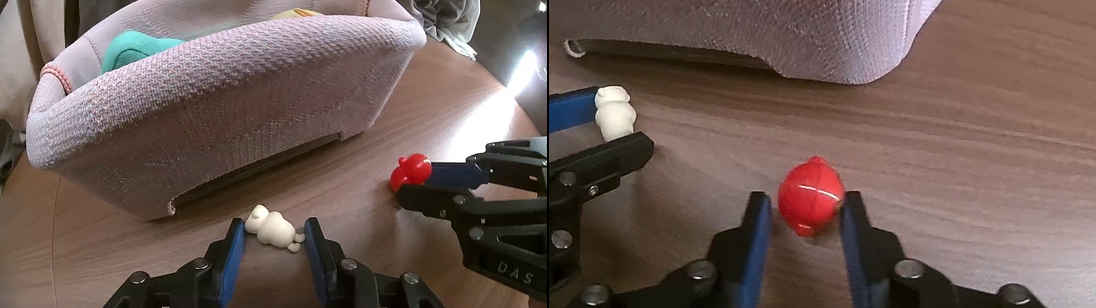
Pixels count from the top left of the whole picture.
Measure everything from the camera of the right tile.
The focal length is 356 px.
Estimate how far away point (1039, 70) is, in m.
0.152
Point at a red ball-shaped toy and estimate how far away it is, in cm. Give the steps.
Location: (812, 196)
Endpoints: (784, 220), (837, 173)
Span in the image = sqrt((837 - 784)^2 + (220 - 173)^2) = 71 px
True span ≈ 2.4 cm
Distance = focal length * true span / span in the image = 356 * 2.4 / 71 = 12.0 cm
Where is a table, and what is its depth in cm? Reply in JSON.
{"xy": [1046, 107], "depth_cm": 14.3}
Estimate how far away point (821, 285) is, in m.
0.119
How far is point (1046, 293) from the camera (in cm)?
10.4
